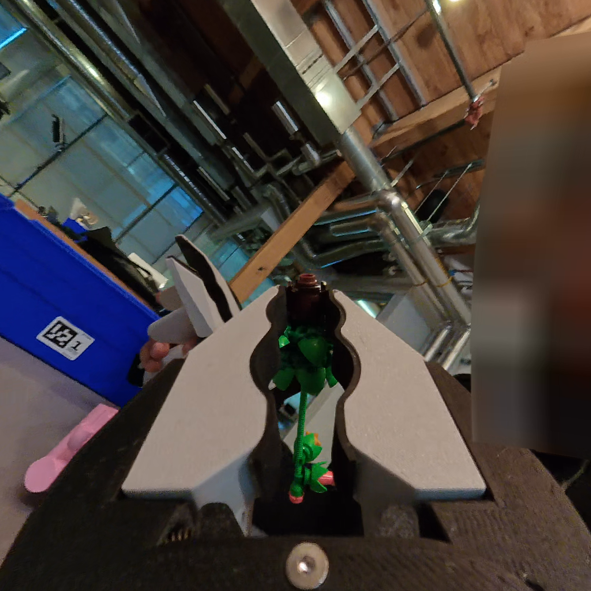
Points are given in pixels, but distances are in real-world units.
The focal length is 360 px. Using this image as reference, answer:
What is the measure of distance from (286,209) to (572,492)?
4275 millimetres

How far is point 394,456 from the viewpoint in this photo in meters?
0.07

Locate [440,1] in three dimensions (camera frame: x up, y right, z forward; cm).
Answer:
(192.0, 96.6, 247.0)

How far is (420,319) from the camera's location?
368.3 cm

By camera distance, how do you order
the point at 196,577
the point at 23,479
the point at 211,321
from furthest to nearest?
the point at 211,321
the point at 23,479
the point at 196,577

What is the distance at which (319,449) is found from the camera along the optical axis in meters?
0.16

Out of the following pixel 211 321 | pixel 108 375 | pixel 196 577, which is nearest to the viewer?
pixel 196 577

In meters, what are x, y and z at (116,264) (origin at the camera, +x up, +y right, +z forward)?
(0.120, -0.755, 1.577)

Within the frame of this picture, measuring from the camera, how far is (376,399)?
8.0 cm

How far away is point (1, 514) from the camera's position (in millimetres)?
164

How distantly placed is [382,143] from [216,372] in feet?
11.52

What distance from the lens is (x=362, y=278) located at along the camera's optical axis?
14.652 ft

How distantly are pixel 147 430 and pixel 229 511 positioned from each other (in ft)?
0.09

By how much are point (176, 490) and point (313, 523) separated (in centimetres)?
41.6

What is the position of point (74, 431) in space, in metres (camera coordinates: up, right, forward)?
(-0.075, -0.120, 0.194)

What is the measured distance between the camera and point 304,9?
9.396 ft

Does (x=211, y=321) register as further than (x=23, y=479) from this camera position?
Yes

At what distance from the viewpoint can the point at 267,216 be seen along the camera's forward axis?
4.66 metres

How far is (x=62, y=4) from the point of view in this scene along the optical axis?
4.58m

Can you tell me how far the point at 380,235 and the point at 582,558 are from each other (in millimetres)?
3221

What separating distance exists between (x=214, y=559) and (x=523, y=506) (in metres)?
0.05

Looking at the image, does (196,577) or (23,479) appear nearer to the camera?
(196,577)
